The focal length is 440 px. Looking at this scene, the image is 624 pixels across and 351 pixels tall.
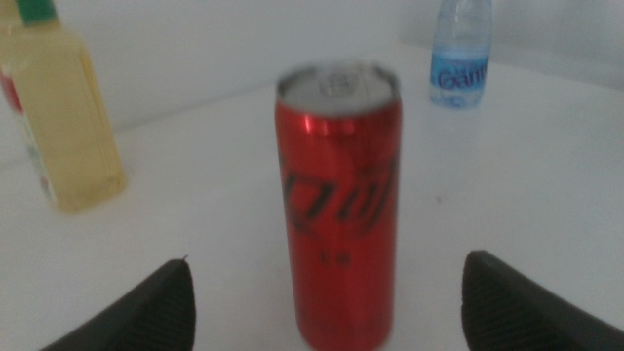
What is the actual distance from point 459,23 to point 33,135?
1.353ft

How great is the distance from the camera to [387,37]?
768mm

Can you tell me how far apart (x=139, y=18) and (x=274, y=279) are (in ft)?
1.169

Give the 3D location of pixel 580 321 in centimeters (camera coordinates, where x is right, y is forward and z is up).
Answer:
(4.9, 8.1, -2.7)

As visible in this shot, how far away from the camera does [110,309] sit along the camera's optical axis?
9.1 cm

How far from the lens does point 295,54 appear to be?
2.155ft

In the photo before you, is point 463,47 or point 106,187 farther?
point 463,47

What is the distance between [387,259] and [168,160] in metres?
0.319

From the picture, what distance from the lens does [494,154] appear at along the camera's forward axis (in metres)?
0.430

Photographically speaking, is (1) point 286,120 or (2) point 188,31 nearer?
(1) point 286,120

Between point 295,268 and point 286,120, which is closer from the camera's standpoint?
point 286,120

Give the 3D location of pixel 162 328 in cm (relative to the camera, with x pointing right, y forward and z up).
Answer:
(-3.3, 9.9, -3.4)

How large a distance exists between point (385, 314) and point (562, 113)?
382 millimetres

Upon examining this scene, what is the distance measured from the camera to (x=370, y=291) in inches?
8.72

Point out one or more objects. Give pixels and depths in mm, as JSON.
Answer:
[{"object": "yellow bottle", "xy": [63, 117], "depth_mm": 333}, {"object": "can", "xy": [338, 205], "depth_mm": 187}]

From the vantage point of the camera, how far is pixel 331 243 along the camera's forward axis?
7.83 inches

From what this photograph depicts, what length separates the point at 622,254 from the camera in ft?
0.994

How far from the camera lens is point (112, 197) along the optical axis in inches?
15.92
